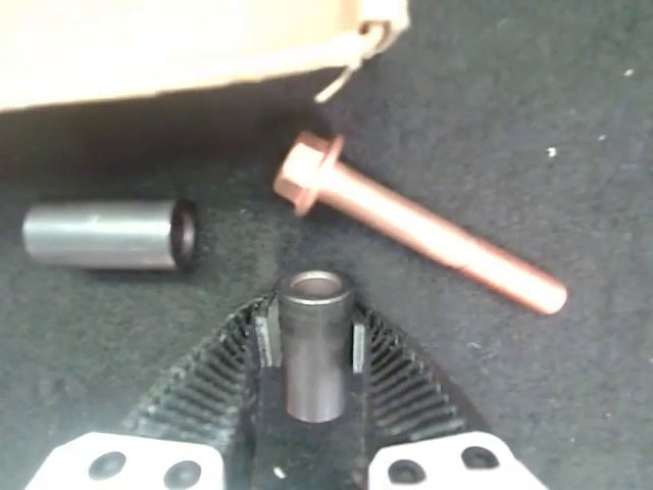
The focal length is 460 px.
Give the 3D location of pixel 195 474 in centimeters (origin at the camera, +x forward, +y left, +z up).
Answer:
(7.4, 2.0, -3.7)

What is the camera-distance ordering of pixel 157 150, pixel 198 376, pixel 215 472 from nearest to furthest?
pixel 215 472, pixel 198 376, pixel 157 150

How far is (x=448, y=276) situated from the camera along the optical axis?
127 mm

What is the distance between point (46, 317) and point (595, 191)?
162mm

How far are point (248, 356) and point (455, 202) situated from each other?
0.065 m

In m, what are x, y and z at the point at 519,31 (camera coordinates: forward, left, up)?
(0.109, -0.046, 0.049)

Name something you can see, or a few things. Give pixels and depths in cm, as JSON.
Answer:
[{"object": "copper bolt", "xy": [417, 235], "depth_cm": 11.4}, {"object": "dark metal sleeve", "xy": [314, 353], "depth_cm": 11.6}, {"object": "cardboard box", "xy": [153, 50], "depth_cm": 11.3}]

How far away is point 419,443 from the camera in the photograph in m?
0.079

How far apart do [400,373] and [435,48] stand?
0.250 ft

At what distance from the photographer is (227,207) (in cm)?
12.9

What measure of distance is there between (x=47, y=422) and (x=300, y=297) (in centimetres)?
11.0

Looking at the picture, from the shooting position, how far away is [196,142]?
0.408ft

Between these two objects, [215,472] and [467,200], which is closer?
[215,472]

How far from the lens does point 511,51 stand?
0.110 m

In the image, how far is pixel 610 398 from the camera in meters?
0.133

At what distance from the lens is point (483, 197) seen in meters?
0.120

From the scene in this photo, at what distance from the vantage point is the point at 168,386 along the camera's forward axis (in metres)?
0.094

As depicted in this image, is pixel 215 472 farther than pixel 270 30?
No
